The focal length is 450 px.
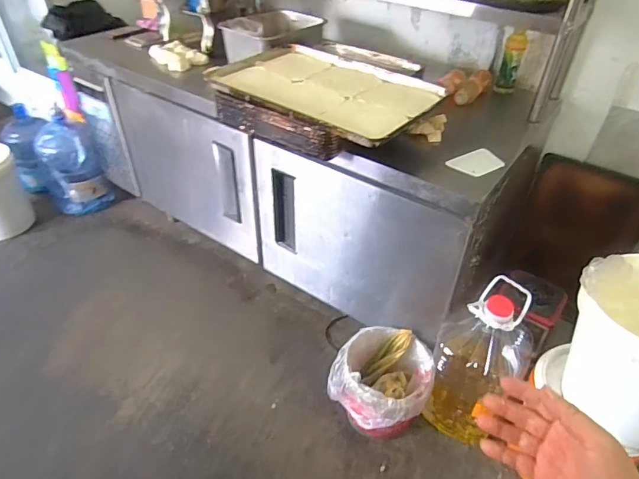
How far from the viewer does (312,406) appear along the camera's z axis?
153.0 centimetres

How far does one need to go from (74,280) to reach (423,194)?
1670mm

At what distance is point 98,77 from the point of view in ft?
6.069

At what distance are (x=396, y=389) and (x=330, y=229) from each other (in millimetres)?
567

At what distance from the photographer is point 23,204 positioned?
2.295m

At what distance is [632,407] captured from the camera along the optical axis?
0.967 m

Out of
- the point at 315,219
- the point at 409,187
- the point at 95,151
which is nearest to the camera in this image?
the point at 409,187

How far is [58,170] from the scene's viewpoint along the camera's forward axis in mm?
2195

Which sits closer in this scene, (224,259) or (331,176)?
(331,176)

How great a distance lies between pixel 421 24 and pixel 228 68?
85.4cm

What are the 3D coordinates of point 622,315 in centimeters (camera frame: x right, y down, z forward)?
(62.8, 15.9, 91.6)

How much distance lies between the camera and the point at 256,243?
176.6 cm

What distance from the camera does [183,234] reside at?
2.250 metres

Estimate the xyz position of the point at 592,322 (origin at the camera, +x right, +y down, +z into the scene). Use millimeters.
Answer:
(620, 190, 1006)

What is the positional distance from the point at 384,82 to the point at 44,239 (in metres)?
1.803

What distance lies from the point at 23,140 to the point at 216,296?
141.5 centimetres

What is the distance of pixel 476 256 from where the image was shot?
1.316m

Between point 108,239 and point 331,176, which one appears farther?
point 108,239

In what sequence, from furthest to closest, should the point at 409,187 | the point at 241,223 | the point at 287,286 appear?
the point at 287,286 → the point at 241,223 → the point at 409,187

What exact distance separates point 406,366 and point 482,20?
1.250 m

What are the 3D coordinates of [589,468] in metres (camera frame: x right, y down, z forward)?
(0.214, 0.181, 0.351)

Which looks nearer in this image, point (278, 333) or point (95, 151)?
point (278, 333)

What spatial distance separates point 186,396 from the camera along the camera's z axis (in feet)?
5.087
